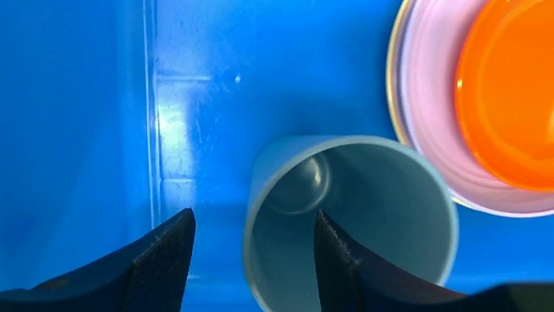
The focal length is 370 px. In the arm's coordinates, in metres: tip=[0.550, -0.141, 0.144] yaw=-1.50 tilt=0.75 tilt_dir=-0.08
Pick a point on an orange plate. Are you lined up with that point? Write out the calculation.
Orange plate: pixel (511, 74)
Going straight down, the gripper lands at: (237, 173)
Error right in the image ~ 0.179 m
Error up in the image ~ 0.069 m
Image right, in the arm's axes = (cos(yaw), sin(yaw)) = (cos(-1.50), sin(-1.50)) = (0.071, -0.997)
Image up, in the arm's axes = (-sin(yaw), cos(yaw)) = (0.997, 0.071)
Move = error right * image right + error up * image up = 0.179 * (0.071, -0.997) + 0.069 * (0.997, 0.071) = (0.082, -0.174) m
Target = tip + move = (0.550, -0.141) + (0.082, -0.174) = (0.632, -0.315) m
Length of the move = sqrt(0.082**2 + (-0.174)**2) = 0.192 m
Lined up (within 0.02 m)? 0.192 >= 0.02, so no
